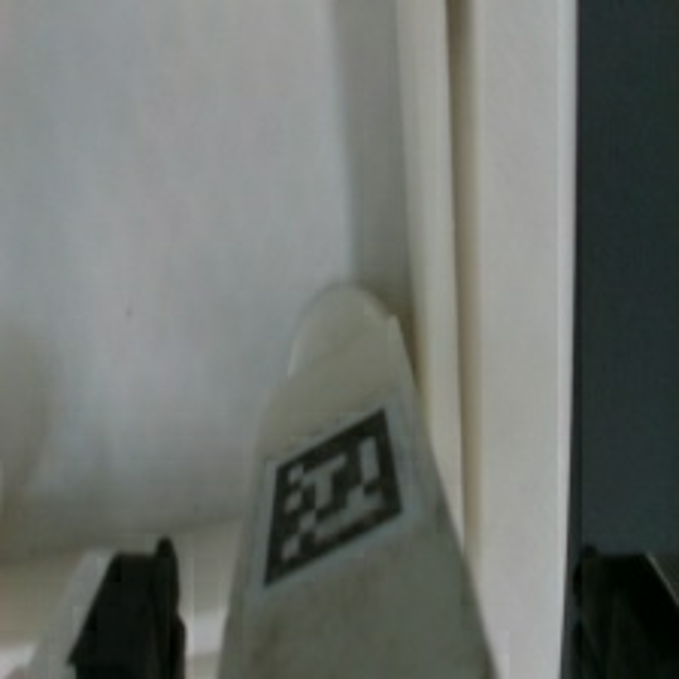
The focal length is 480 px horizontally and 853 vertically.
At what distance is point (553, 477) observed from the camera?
0.116m

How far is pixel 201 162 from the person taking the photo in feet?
0.415

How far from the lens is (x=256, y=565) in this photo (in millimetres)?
70

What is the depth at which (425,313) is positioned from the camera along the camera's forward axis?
0.361ft

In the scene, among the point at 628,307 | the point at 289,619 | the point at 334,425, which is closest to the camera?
the point at 289,619

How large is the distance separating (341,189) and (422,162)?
32mm

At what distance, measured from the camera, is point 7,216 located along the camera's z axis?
127 millimetres

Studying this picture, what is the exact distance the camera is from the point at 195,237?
130mm

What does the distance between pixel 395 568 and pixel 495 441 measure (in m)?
0.062

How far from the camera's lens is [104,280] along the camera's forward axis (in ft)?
0.429

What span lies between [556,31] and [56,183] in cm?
12.2

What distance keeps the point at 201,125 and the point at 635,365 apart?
0.426ft

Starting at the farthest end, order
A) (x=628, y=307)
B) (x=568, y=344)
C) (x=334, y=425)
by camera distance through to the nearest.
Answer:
(x=628, y=307), (x=568, y=344), (x=334, y=425)

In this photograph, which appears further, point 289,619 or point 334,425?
point 334,425

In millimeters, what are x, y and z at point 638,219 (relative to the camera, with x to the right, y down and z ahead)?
(82, -18, 135)

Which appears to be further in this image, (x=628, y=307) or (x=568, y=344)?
(x=628, y=307)

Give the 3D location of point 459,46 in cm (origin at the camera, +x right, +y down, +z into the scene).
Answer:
(2.4, -3.3, 9.9)

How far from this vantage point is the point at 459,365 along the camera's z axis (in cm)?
11.1

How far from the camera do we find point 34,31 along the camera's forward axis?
11.9 cm

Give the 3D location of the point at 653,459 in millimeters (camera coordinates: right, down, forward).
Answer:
(95, 22, 148)

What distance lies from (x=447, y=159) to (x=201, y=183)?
0.213 ft

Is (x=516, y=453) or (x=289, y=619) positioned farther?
(x=516, y=453)

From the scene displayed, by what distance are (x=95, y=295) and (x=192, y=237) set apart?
0.028 meters
